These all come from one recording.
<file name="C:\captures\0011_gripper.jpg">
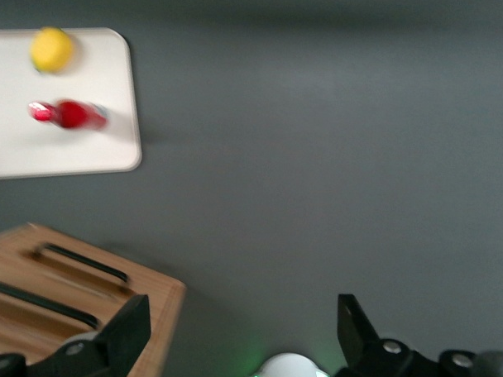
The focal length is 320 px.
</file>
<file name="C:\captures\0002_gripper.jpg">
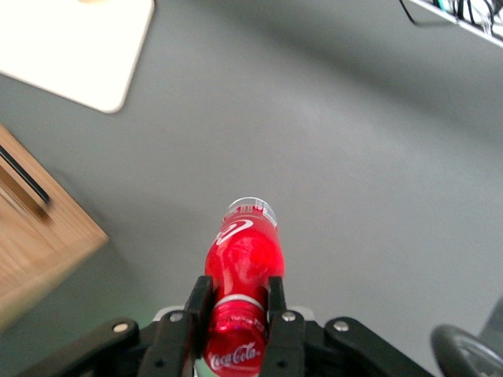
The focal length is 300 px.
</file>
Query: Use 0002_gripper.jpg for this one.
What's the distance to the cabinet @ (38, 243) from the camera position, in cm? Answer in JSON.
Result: {"value_cm": 46.0}
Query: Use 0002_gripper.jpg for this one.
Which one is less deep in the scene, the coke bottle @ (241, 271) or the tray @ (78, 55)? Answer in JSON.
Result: {"value": "coke bottle"}
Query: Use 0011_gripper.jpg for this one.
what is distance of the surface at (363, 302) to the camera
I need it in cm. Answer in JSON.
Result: {"value_cm": 73.9}
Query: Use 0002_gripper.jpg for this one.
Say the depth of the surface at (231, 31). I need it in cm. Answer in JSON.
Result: {"value_cm": 62.1}
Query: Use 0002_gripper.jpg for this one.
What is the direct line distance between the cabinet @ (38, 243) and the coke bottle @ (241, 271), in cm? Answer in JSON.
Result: {"value_cm": 45.0}
